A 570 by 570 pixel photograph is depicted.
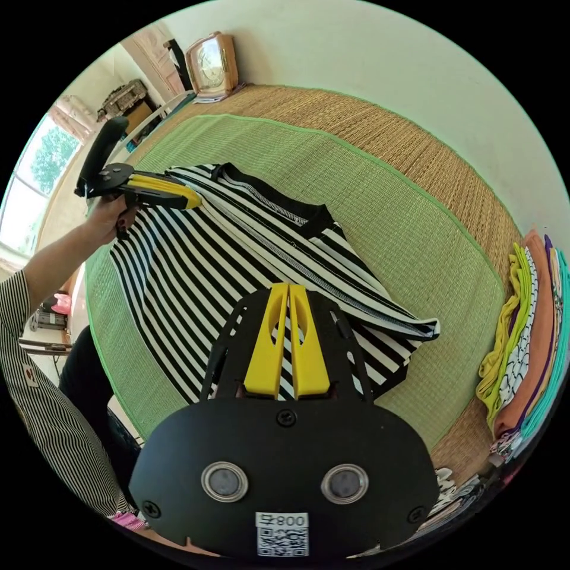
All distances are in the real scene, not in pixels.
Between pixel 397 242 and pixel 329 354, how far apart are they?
196 mm

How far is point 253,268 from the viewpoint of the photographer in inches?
8.06

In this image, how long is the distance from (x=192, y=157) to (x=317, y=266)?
417mm

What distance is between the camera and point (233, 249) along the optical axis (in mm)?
213

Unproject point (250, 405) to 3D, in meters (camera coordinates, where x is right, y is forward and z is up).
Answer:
(-0.012, 0.047, -0.039)

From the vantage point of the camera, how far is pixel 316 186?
22.0 centimetres

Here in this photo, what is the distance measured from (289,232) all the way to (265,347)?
0.529 feet

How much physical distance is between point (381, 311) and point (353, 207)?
0.476 feet

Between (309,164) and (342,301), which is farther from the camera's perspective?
(309,164)

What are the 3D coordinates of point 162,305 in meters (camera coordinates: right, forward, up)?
(-0.198, 0.223, -0.027)

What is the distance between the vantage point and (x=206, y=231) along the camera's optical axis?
0.226m

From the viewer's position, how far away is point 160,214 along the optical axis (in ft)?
0.843

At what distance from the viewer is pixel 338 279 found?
0.182 metres

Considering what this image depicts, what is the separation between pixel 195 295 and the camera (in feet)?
0.704

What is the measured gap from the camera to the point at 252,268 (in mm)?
205

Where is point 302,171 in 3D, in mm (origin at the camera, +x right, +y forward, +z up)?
(26, 228, 188)

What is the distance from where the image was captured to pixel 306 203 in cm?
20.6

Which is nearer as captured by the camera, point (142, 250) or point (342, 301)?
point (342, 301)

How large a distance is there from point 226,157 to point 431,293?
43.2 centimetres

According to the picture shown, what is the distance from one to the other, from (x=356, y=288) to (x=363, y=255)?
0.158ft

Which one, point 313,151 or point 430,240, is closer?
point 430,240
